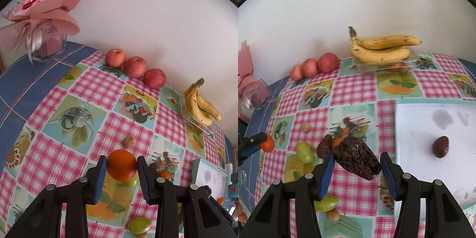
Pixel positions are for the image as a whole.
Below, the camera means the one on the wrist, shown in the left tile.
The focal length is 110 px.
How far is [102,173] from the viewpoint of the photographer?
8.3 cm

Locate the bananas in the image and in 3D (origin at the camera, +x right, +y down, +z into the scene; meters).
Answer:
(201, 104), at (0.284, -0.057, 0.312)

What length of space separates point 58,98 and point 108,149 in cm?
17.4

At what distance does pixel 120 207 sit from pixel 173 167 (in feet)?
0.560

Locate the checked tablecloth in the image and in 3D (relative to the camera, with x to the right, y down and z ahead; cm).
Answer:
(49, 161), at (-13.8, 8.0, 17.9)

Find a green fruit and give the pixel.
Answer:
[139, 225]

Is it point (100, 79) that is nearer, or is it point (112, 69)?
point (100, 79)

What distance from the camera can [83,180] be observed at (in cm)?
6.9

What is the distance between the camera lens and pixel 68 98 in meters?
0.258

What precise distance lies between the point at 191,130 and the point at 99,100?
0.326 m

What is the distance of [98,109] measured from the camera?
268 millimetres

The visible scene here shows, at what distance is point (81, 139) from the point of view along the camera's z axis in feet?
0.730

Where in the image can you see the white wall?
(173, 36)

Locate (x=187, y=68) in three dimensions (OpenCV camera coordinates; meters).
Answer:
(0.260, -0.202, 0.344)

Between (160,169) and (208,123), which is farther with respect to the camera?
(208,123)

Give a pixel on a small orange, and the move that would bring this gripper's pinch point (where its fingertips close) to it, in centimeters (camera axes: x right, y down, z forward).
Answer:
(121,164), offset (0.2, 0.1, -1.8)

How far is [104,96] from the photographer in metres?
0.289

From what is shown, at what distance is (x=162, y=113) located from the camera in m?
0.329

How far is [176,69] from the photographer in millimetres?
368

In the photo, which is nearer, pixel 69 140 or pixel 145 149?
pixel 69 140

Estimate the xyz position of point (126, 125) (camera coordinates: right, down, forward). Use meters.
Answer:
(0.019, 0.015, 0.271)

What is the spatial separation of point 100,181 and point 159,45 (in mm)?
434

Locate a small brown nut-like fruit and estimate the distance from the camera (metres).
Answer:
[129,141], 0.232 metres
